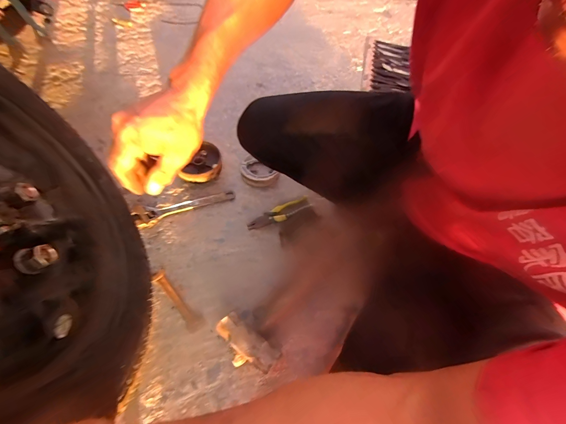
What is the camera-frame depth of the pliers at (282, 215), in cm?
73.2
